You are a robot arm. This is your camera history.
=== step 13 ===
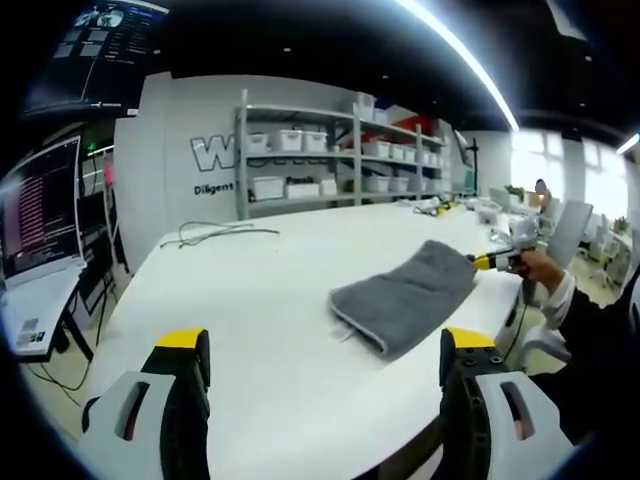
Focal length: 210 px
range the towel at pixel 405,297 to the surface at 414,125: 17.2 ft
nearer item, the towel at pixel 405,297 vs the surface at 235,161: the towel at pixel 405,297
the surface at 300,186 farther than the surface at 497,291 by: 7.9 ft
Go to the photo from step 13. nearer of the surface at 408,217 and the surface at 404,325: the surface at 404,325
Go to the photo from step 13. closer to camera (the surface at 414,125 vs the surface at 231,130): the surface at 231,130
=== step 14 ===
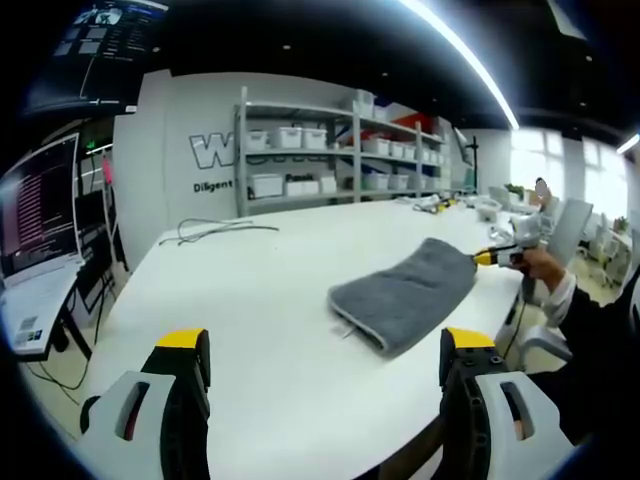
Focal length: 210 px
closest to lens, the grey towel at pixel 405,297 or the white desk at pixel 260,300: the grey towel
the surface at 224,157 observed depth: 7.9 ft
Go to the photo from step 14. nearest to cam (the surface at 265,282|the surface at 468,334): the surface at 468,334
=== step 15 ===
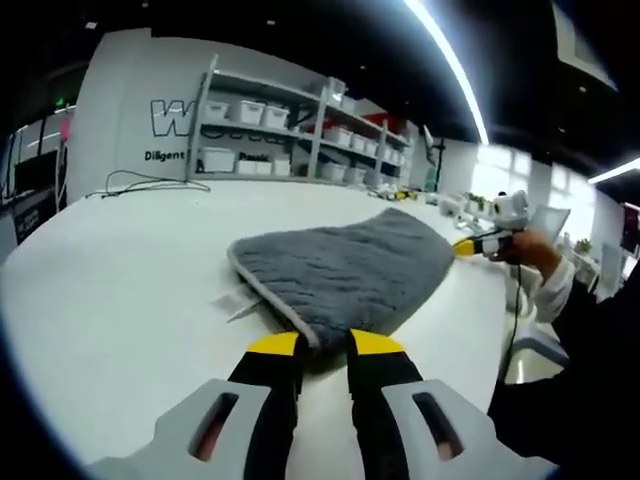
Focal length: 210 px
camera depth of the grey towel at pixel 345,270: 0.6 ft
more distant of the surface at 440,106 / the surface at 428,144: the surface at 440,106
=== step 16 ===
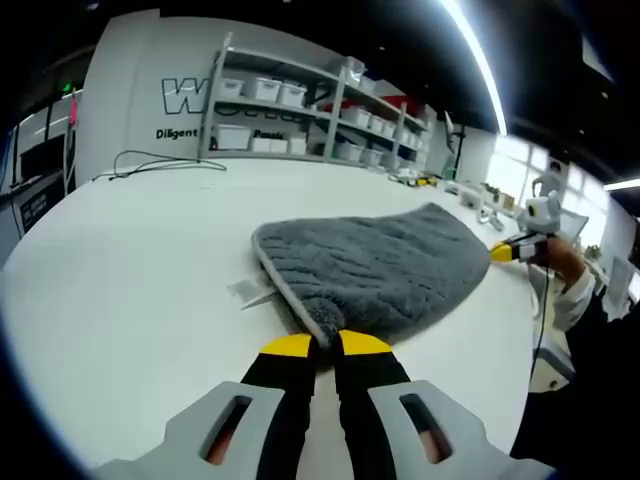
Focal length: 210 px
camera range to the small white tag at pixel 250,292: 0.5 ft
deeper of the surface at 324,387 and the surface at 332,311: the surface at 332,311
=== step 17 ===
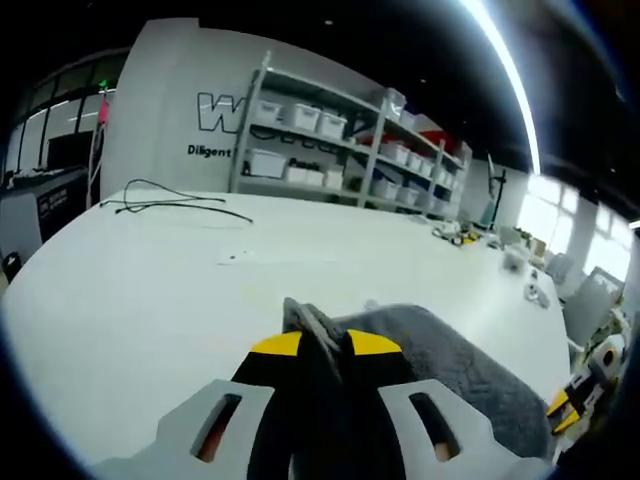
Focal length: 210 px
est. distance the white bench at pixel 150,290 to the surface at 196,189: 8.9 ft
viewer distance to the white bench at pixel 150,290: 0.7 ft
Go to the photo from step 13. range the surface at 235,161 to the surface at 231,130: 1.5 ft
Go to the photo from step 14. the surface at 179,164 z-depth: 6.9 ft
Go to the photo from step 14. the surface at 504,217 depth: 3.6 ft
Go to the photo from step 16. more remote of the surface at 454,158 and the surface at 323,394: the surface at 454,158
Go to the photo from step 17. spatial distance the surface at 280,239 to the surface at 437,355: 1.3 ft
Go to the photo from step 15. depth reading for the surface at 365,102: 12.5 ft
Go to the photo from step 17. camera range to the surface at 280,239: 1.6 ft
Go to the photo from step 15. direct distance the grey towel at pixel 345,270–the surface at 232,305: 0.3 ft
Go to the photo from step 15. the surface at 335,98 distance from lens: 8.5 ft
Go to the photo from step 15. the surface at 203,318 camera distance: 0.4 ft
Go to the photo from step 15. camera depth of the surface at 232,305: 0.5 ft
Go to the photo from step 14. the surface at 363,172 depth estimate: 12.2 ft
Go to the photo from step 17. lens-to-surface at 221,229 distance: 1.5 ft
